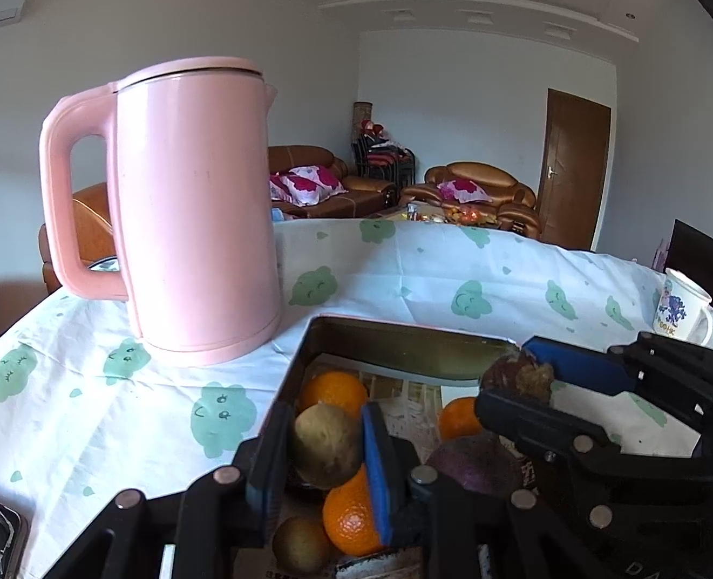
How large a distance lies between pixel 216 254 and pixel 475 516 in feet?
0.712

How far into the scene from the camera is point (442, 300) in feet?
1.182

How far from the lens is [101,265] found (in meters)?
0.350

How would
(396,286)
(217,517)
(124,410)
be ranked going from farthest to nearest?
(396,286) → (124,410) → (217,517)

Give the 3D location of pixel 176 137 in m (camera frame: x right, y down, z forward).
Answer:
(-0.111, -0.102, 0.172)

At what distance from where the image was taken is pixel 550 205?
143.35 inches

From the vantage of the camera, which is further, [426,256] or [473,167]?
[473,167]

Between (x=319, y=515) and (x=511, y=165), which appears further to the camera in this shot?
(x=511, y=165)

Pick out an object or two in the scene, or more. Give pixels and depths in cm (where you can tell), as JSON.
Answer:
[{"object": "brown kiwi", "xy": [325, 443], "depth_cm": 9.4}, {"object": "white mug", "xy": [681, 311]}, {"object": "purple fruit", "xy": [479, 465], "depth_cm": 12.0}, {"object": "tall pink kettle", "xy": [198, 209], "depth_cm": 19.9}, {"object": "metal tray", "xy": [389, 341], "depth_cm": 22.5}]

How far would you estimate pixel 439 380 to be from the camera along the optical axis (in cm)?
23.1

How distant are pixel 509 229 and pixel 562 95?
2.196m

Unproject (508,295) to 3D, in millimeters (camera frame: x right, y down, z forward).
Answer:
(189, 3, 379)

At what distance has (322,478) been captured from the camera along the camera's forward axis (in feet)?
0.305

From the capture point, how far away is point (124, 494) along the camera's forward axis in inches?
2.12

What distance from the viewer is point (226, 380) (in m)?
0.222

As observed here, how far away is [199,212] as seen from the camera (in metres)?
0.200

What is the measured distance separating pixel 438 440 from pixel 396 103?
4.705m

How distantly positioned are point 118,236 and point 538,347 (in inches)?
10.83
